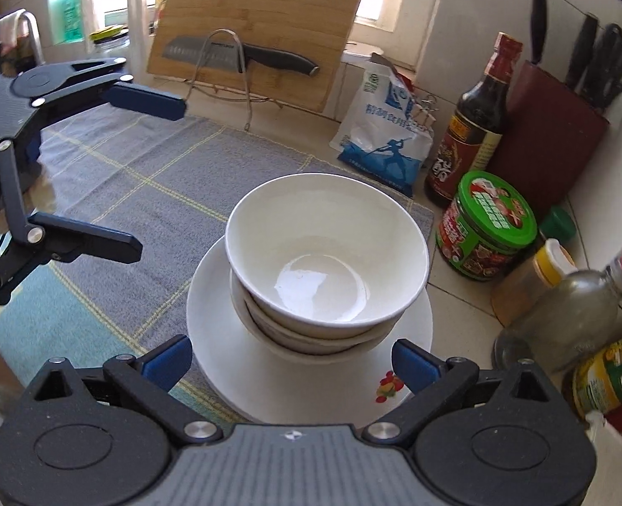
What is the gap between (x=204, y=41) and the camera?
403 millimetres

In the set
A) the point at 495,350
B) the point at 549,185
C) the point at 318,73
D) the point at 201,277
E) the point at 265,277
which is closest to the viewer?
the point at 265,277

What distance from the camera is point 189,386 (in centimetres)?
21.0

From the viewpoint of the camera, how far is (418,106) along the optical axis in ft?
1.216

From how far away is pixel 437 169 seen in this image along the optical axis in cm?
37.9

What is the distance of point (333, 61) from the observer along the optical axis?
1.220ft

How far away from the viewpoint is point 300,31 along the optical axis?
0.367m

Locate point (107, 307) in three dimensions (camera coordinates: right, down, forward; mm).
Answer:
(-184, 48, 237)

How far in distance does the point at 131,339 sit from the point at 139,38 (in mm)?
599

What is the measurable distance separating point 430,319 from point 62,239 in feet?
0.833

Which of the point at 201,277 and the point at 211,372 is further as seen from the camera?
the point at 201,277

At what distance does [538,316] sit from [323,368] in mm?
197

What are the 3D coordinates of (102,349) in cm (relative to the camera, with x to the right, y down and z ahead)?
(-17.6, 8.0, 21.1)

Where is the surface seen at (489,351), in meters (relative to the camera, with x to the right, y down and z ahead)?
(0.186, 0.099, 0.271)

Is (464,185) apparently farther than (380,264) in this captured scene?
Yes

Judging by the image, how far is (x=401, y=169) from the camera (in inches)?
15.21

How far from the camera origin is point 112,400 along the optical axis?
6.9 cm

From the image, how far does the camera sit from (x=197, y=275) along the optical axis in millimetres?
233

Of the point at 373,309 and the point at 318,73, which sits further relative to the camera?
the point at 318,73

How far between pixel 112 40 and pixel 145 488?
2.472 ft

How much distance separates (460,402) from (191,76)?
1.843ft

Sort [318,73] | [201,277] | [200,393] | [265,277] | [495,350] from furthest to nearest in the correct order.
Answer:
[318,73] > [495,350] > [201,277] > [200,393] > [265,277]

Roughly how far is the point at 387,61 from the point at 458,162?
0.566 ft
